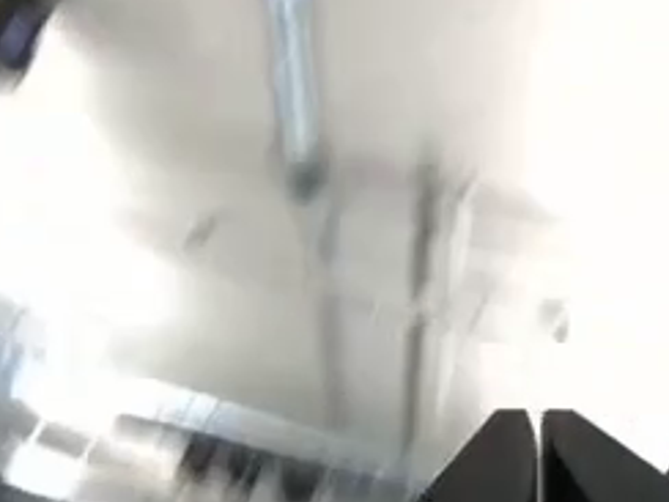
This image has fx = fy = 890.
For this image, determine the depth of the surface at (231, 473). Answer in metres. Answer in JSON. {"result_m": 4.18}
Tell me the distance from the camera to the surface at (464, 407). Answer in metres. Answer in JSON. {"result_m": 3.48}
Could you estimate how far the surface at (130, 53) is from the camera (metres)? Answer in JSON. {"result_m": 2.41}
Estimate the real-world distance between the surface at (366, 89) and the surface at (346, 297). Answer in metres. Answer in JSON. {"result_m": 1.03}
i need the depth for the surface at (346, 297)
Answer in metres. Answer in JSON. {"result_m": 3.10}
